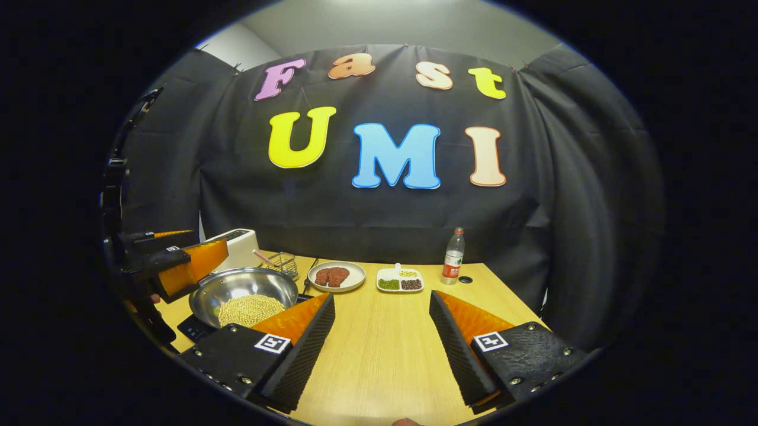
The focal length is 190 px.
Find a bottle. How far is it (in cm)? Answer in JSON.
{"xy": [453, 253], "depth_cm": 59.4}
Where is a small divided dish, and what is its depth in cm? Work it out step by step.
Location: (395, 273)
Endpoints: (376, 278), (422, 278)
Size in pixels = 422 - 376 = 46 px
Real size ~ 16.6 cm
Distance from the camera = focal length * real size / size in pixels = 190 * 16.6 / 46 = 68.6 cm
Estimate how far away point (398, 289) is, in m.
0.583
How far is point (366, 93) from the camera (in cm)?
68.2
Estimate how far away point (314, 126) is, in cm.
70.5
